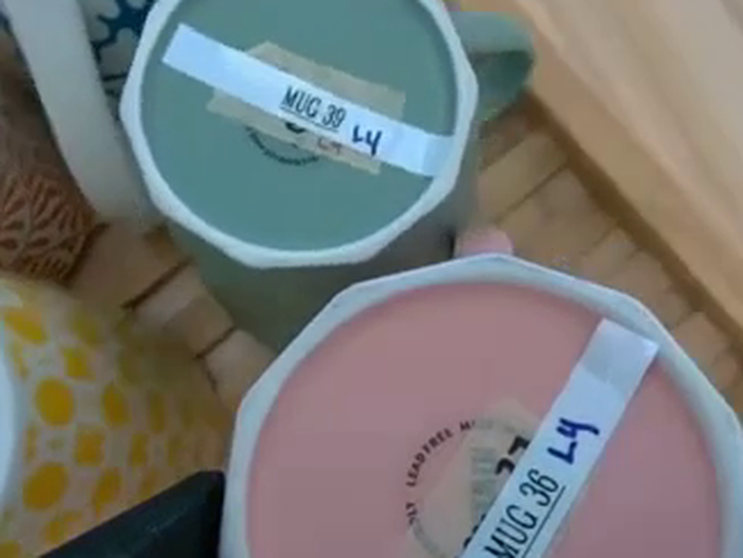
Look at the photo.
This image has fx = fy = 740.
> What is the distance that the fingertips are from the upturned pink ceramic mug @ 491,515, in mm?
7 millimeters
